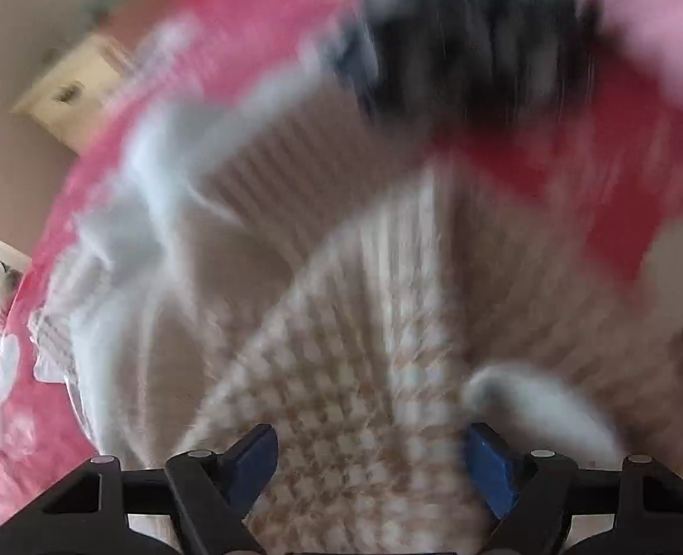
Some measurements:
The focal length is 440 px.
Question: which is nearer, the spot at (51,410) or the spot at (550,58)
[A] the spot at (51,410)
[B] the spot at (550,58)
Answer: B

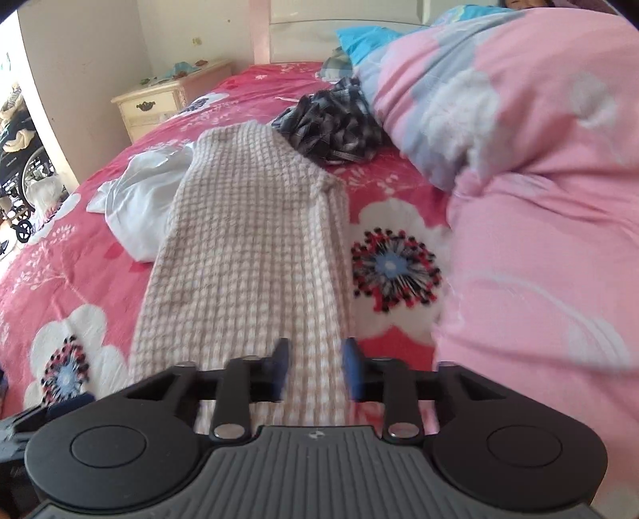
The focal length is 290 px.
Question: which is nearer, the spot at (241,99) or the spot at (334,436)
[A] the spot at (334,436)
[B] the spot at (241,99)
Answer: A

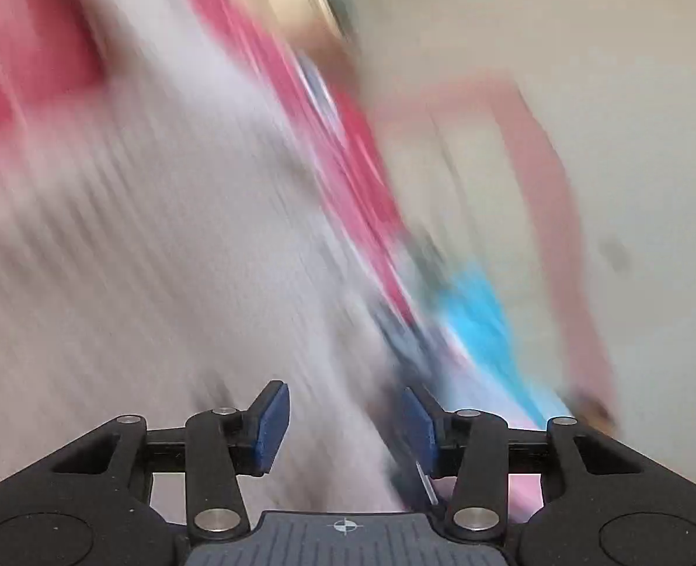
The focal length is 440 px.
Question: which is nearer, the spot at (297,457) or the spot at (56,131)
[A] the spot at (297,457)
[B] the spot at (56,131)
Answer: B

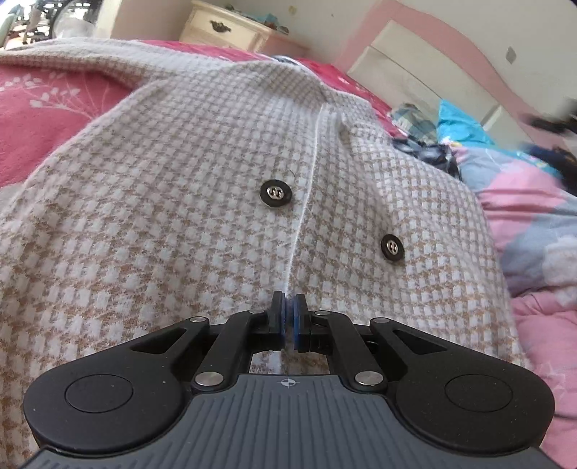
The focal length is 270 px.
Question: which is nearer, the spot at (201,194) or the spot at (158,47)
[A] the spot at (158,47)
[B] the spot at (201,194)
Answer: B

